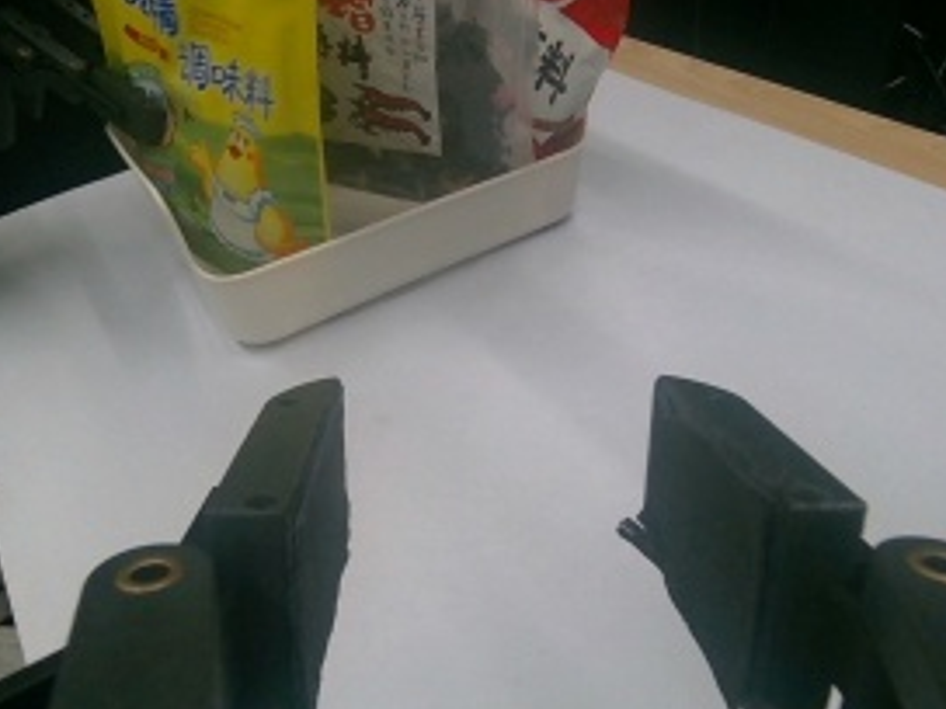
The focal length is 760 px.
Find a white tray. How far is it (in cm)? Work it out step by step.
Location: (273, 300)
Opposite edges: (209, 301), (580, 162)
Span in pixels = √((580 - 209)² + (301 - 162)²) = 396 px
Real span ≈ 21.0 cm
Depth = focal length × real span / span in pixels = 760 × 21.0 / 396 = 40.3 cm
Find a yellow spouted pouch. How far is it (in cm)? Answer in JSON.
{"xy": [206, 26], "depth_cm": 32.2}
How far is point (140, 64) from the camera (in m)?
0.37
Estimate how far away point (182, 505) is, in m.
0.32
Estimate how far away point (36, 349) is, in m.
0.42
